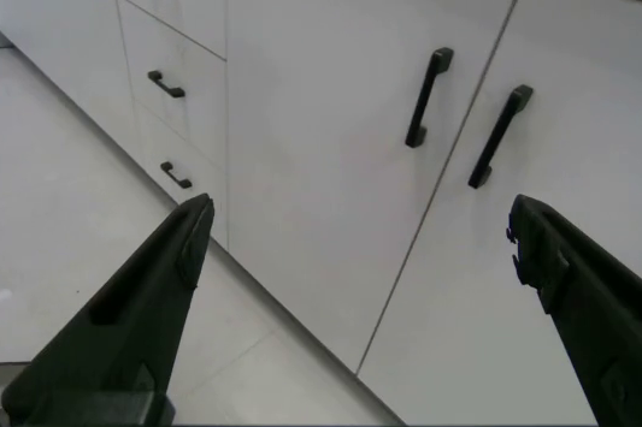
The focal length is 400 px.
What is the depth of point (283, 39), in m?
0.494
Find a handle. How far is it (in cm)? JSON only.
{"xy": [520, 95], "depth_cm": 30.6}
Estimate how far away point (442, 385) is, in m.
0.542
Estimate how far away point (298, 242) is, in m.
0.662
